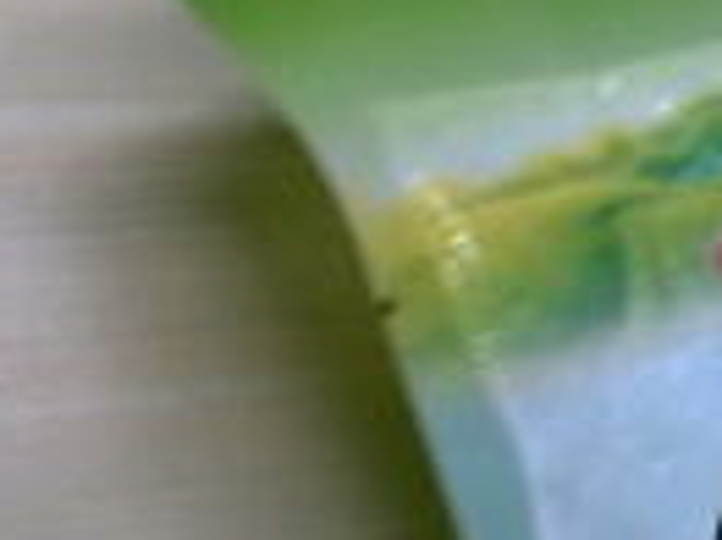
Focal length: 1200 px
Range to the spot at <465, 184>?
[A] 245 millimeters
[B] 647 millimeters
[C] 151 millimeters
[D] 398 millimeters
[C] 151 millimeters
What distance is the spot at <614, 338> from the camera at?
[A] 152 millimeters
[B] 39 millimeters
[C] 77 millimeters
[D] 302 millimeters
[A] 152 millimeters
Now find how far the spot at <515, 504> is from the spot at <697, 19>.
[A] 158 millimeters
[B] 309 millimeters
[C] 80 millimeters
[C] 80 millimeters
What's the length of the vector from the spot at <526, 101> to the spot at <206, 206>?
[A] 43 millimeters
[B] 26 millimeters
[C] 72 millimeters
[A] 43 millimeters
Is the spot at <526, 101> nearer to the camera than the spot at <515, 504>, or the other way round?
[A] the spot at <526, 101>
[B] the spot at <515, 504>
[B] the spot at <515, 504>
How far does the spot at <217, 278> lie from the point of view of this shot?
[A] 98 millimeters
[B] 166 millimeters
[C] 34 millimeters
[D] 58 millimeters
[B] 166 millimeters
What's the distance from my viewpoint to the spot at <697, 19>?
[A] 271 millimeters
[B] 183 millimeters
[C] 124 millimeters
[B] 183 millimeters
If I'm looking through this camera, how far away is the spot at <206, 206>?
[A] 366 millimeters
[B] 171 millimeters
[B] 171 millimeters
